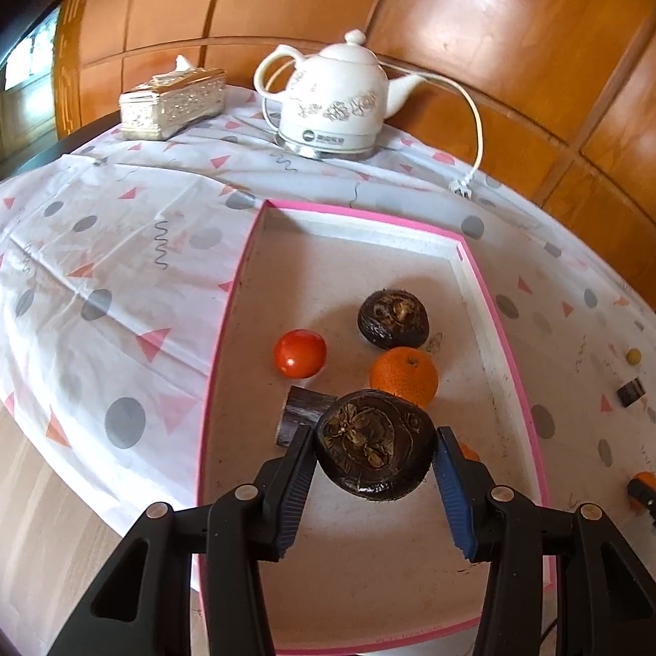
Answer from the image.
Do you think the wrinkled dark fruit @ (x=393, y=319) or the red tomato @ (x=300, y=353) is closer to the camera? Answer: red tomato
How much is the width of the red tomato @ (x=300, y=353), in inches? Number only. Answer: 1.2
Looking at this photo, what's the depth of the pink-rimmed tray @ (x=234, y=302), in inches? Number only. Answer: 6.8
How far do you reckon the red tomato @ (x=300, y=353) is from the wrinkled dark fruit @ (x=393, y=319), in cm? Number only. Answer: 6.4
